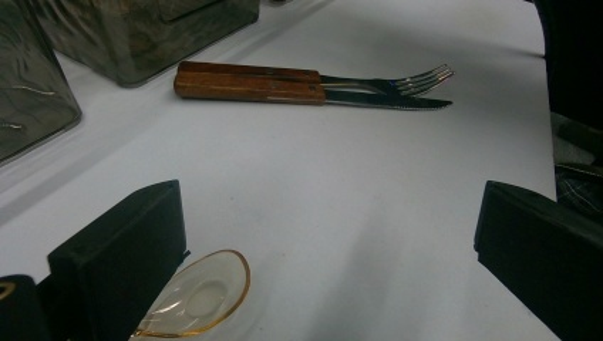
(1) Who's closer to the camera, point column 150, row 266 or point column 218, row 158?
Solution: Point column 150, row 266.
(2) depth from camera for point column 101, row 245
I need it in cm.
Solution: 5.4 centimetres.
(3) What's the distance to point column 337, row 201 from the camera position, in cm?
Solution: 16.8 centimetres.
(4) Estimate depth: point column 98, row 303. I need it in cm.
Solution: 5.3 centimetres.
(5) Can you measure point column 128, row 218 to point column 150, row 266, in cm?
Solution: 1.3 centimetres.
